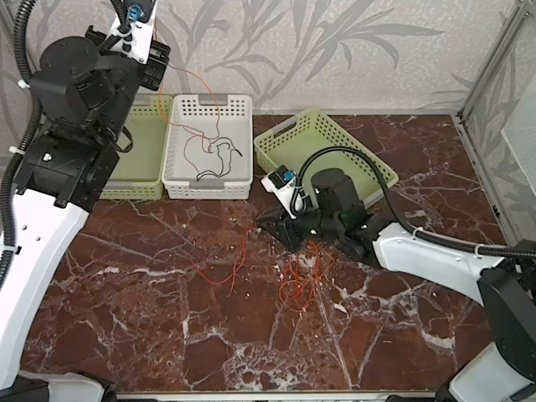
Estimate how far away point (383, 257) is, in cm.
63.8
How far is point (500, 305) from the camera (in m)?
0.465
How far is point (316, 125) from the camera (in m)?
1.163
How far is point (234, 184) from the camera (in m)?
0.994
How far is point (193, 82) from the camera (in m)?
1.201
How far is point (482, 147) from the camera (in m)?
1.220
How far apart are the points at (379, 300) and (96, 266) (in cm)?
60.5
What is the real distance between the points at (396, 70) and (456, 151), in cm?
26.9
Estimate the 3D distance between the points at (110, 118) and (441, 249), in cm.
44.2
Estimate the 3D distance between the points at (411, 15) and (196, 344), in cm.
88.8
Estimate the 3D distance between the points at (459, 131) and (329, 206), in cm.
71.0
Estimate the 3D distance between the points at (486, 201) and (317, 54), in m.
0.555
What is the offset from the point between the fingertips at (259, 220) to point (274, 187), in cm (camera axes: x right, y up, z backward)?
2.3, 7.4, 8.4
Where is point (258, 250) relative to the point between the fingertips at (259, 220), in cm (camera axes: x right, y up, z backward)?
0.3, -8.2, -9.5
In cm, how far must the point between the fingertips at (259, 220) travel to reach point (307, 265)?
17.1
